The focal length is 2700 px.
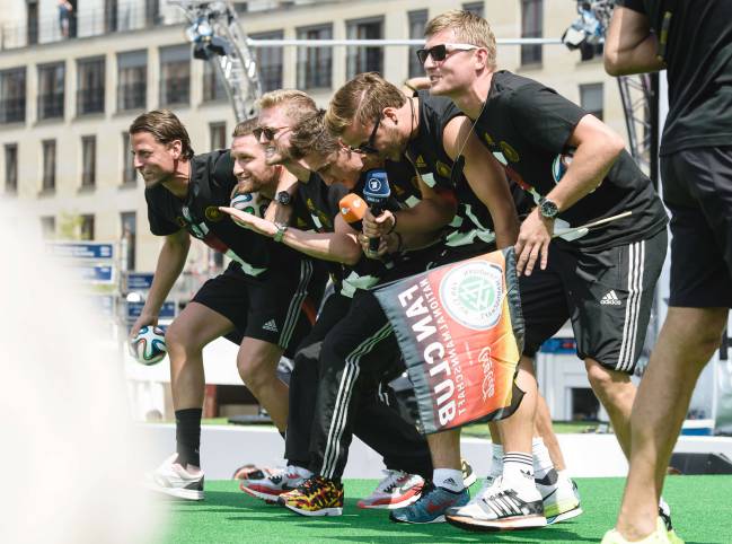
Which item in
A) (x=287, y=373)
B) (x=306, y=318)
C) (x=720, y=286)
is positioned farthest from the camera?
(x=287, y=373)

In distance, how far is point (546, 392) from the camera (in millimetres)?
69860

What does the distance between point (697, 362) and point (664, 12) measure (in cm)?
98

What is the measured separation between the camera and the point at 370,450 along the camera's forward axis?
964 inches

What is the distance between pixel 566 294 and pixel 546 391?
59970mm

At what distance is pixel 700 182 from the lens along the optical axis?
7.23 meters

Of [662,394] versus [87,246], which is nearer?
[662,394]

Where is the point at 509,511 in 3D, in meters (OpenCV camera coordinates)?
(0.51, 0.86, 9.67)

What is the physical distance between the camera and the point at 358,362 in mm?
11362

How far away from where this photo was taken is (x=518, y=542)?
9235mm

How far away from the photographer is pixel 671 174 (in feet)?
24.5

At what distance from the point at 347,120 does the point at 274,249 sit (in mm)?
2864

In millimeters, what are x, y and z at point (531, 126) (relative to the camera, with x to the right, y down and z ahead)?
(562, -491, 9151)

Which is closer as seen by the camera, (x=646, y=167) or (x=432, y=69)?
(x=432, y=69)

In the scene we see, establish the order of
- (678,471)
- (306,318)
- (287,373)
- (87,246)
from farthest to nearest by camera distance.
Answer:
(87,246), (287,373), (678,471), (306,318)

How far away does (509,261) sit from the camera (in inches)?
357

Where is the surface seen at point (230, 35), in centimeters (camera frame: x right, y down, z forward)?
(-240, -419, 4785)

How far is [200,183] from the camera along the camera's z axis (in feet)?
43.8

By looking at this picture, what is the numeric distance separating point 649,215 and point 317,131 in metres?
2.40

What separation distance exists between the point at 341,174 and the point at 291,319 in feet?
6.25

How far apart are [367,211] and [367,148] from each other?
1.22 feet

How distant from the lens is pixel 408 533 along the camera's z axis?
9.94 metres

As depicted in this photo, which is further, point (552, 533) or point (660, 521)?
point (552, 533)
